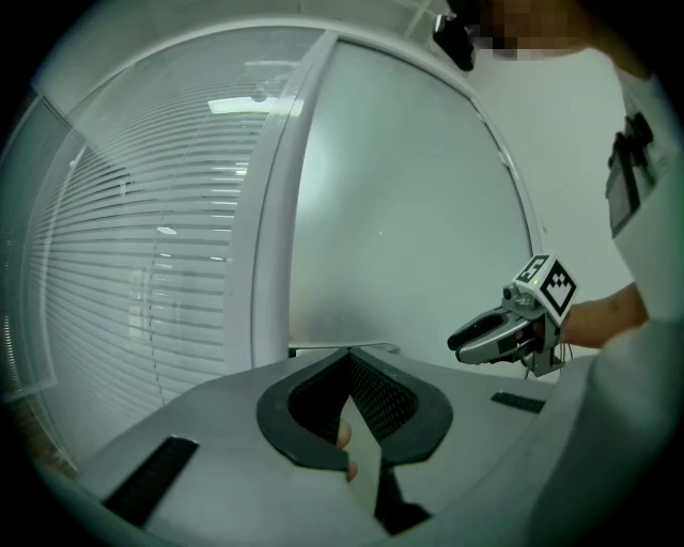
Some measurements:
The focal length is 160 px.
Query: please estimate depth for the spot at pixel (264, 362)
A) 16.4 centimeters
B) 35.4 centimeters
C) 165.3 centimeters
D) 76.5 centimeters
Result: A
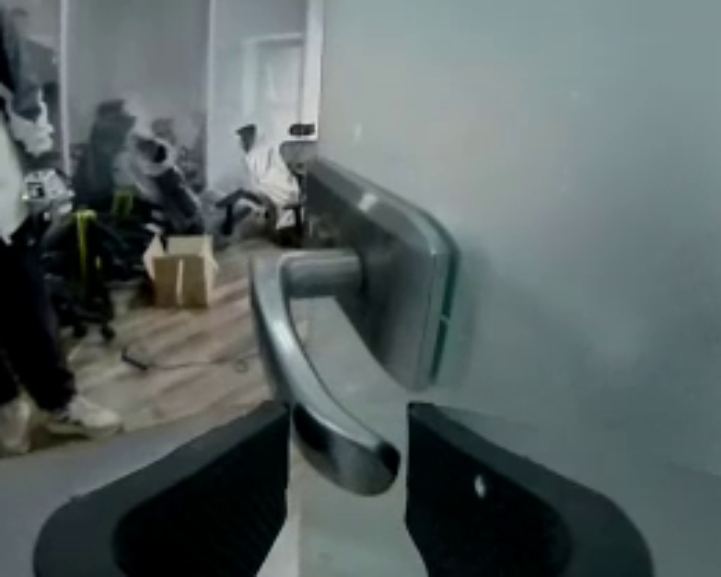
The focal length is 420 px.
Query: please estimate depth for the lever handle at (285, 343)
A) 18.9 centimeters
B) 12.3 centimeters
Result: B
